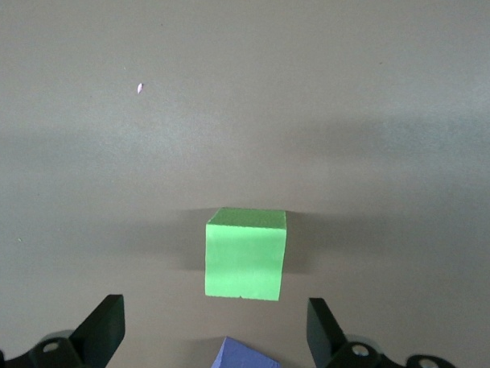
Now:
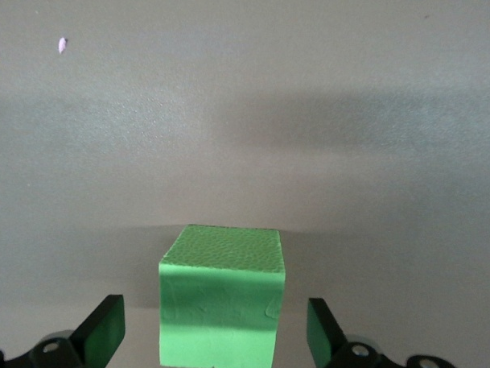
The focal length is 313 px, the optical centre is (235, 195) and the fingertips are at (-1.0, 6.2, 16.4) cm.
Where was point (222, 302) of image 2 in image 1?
[246, 250]
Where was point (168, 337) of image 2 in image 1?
[210, 275]
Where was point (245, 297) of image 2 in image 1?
[261, 246]
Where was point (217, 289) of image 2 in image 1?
[242, 241]
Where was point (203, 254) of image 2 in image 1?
[234, 220]
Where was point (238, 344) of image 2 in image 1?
[257, 279]
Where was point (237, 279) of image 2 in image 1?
[256, 233]
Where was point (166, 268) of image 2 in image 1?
[211, 227]
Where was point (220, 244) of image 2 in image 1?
[244, 216]
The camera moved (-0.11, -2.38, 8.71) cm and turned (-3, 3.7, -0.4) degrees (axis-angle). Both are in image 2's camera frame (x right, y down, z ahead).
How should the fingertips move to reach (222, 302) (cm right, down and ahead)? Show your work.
Same point in image 1: (246, 250)
Lens distortion: small
Corrected for the turn = (246, 250) rotated by (3, -3.7, 0.4) degrees = (225, 233)
Shift in y = 233 - 302 = -69 px
Pixels from centre = 233 - 195 = 38 px
Depth = (focal length * move down - pixels from centre * move ahead) / shift = (313 * (-2.38) - 38 * 8.71) / (-69) = (-744.94 - 330.98) / (-69) = -1075.92 / (-69) = 15.6 cm
Right of the camera = (x - centre x) * depth / focal length = (222 - 235) * 15.6 / 313 = -0.6 cm
Down from the camera = (y - centre y) * depth / focal length = (302 - 195) * 15.6 / 313 = 5.3 cm
Offset = (right, down, depth) - fingertips = (-0.6, 5.3, 15.6) - (-1.0, 6.2, 16.4) = (0.4, -0.9, -0.8) cm
Between the fingers? yes
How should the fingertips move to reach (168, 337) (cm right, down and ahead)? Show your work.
Same point in image 1: (210, 275)
Lens distortion: small
Corrected for the turn = (210, 275) rotated by (3, -3.7, 0.4) degrees = (189, 258)
Shift in y = 258 - 337 = -79 px
Pixels from centre = 258 - 195 = 63 px
Depth = (focal length * move down - pixels from centre * move ahead) / shift = (313 * (-2.38) - 63 * 8.71) / (-79) = (-744.94 - 548.73) / (-79) = -1293.67 / (-79) = 16.4 cm
Right of the camera = (x - centre x) * depth / focal length = (168 - 235) * 16.4 / 313 = -3.5 cm
Down from the camera = (y - centre y) * depth / focal length = (337 - 195) * 16.4 / 313 = 7.4 cm
Offset = (right, down, depth) - fingertips = (-3.5, 7.4, 16.4) - (-1.0, 6.2, 16.4) = (-2.5, 1.2, 0.0) cm
Between the fingers? maybe
